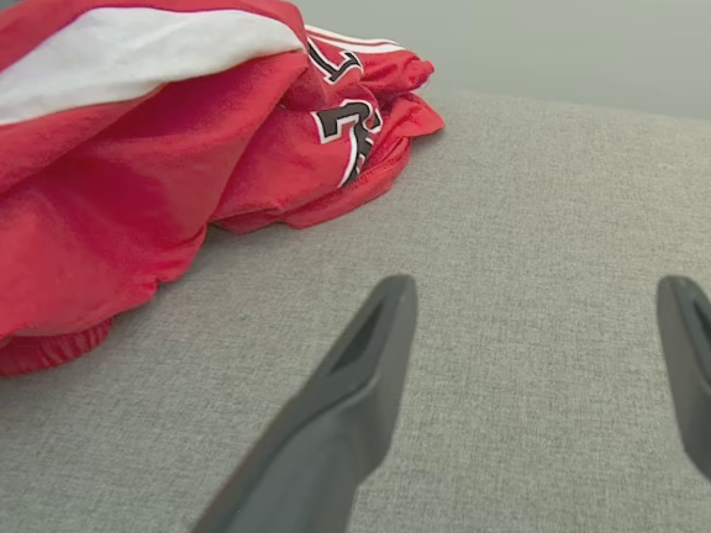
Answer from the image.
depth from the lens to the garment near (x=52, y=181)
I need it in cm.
Roughly 24.9 cm.
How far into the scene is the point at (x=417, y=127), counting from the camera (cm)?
Roughly 37.8 cm.
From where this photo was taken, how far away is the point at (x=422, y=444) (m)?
Roughly 0.219 m.
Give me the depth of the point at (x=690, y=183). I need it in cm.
Roughly 33.4 cm.
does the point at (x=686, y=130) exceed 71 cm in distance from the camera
No.
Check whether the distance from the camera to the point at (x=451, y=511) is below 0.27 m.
Yes.
